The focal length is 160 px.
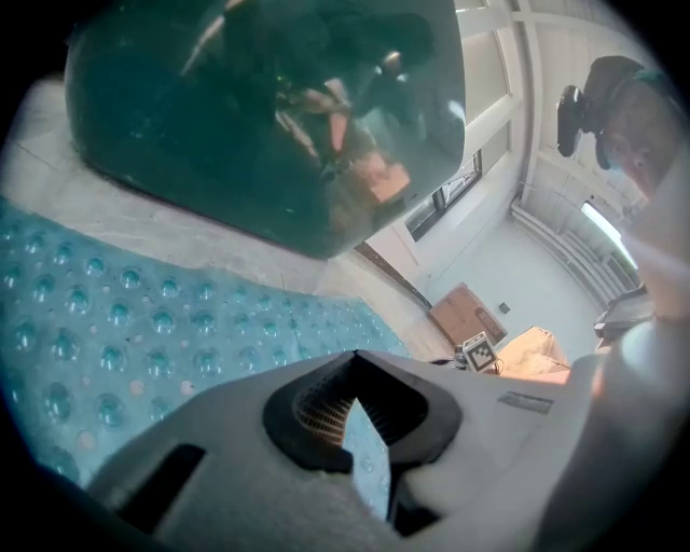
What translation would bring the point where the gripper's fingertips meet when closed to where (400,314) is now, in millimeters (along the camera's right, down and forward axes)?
(274, 176, 734)

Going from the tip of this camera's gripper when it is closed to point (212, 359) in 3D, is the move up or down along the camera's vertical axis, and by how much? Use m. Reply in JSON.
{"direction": "down", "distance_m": 0.028}

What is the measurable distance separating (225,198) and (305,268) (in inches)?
9.29

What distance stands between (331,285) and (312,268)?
7.1 cm

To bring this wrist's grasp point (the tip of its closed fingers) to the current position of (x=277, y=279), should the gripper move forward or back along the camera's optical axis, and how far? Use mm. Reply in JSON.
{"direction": "forward", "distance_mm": 174}

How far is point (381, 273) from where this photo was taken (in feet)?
4.654

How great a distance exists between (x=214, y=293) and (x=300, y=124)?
24.5 centimetres

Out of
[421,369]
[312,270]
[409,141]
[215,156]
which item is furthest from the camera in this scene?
[312,270]

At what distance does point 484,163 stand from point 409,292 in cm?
205.3

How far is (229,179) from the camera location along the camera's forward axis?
188 millimetres

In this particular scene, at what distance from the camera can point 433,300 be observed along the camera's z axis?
2523 millimetres

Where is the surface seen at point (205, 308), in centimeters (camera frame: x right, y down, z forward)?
(-15.5, 4.0, 14.1)

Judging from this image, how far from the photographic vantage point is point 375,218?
44.5 cm

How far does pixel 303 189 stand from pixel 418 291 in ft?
8.554

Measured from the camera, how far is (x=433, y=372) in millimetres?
67

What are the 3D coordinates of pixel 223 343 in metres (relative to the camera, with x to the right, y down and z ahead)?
(-0.126, 0.072, 0.133)

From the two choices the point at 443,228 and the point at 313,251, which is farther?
the point at 443,228

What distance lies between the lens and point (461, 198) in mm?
1759

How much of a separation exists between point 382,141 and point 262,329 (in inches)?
13.91

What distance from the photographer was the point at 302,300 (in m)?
0.292

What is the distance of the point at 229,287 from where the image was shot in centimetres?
18.7

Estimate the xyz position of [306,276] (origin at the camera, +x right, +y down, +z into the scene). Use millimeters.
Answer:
(-99, 11, 379)

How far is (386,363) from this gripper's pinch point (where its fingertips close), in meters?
0.029

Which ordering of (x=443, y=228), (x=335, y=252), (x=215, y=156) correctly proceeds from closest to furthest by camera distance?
(x=215, y=156) < (x=335, y=252) < (x=443, y=228)

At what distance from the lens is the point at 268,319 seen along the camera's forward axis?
203 mm

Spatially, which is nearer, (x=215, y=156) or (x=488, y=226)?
(x=215, y=156)
